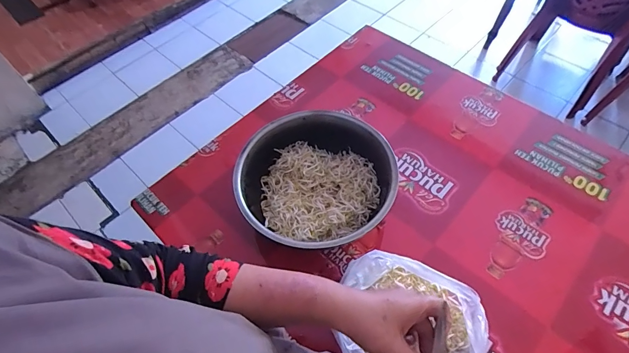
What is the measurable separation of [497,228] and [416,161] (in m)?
0.209

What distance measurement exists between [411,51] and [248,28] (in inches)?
62.58

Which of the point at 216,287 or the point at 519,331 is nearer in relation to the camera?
the point at 216,287

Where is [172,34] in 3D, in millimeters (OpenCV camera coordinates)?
(-890, -893, 2212)

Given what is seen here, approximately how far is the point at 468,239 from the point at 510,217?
0.104 m

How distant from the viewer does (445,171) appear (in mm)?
760

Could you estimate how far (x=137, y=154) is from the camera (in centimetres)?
179.5

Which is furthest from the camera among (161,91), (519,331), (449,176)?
(161,91)

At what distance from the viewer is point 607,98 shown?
63.05 inches

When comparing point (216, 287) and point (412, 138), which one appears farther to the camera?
point (412, 138)

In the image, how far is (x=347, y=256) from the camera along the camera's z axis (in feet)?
2.201

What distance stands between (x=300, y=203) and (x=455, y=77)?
53.9 centimetres

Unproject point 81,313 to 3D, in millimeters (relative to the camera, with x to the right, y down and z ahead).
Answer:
(-135, 80, 206)

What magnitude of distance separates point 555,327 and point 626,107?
1798mm

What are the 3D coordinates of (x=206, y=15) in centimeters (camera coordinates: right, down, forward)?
(-70.1, -104.4, 228.9)

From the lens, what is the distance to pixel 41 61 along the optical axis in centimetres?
213.1

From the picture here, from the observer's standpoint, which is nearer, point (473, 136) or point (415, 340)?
point (415, 340)

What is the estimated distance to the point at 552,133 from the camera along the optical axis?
2.575 ft

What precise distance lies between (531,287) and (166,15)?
2473 millimetres

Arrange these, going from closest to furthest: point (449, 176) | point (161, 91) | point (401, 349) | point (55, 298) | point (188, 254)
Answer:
point (55, 298) < point (401, 349) < point (188, 254) < point (449, 176) < point (161, 91)

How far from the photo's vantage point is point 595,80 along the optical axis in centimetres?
157.6

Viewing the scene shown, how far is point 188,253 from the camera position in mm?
400

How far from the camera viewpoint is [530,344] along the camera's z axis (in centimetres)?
56.8
